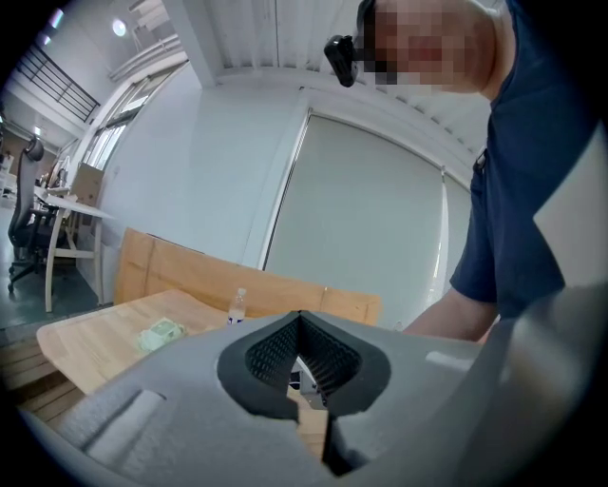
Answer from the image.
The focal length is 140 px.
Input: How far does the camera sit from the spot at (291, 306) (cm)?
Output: approx. 80.8 cm
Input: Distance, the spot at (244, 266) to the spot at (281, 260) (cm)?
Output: approx. 31.2 cm
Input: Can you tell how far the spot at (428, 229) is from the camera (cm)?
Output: approx. 120.4 cm
